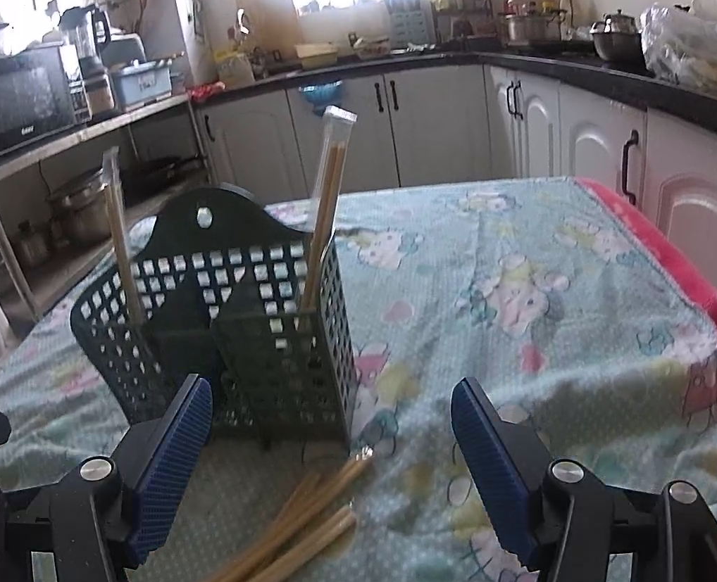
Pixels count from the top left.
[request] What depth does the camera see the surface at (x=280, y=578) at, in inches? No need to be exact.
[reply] 7 inches
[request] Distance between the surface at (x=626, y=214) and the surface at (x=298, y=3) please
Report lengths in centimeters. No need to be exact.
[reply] 216 centimeters
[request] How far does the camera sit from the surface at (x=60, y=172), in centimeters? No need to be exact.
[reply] 132 centimeters
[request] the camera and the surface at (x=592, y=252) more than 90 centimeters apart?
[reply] nope
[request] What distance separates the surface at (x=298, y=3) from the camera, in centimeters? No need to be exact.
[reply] 194 centimeters
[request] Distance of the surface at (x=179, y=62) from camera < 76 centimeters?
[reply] nope
